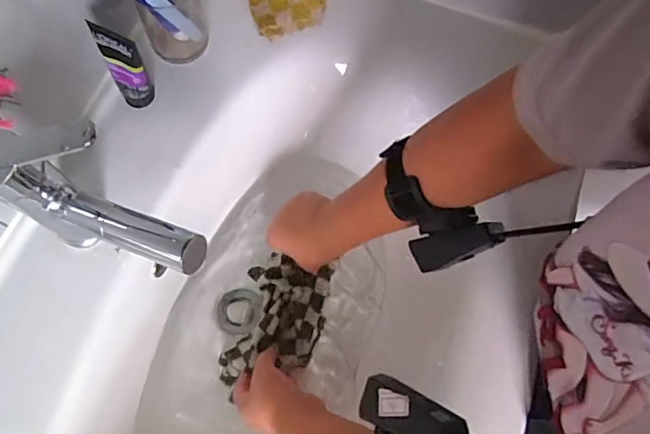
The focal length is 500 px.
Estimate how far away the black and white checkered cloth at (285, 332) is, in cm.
57.8
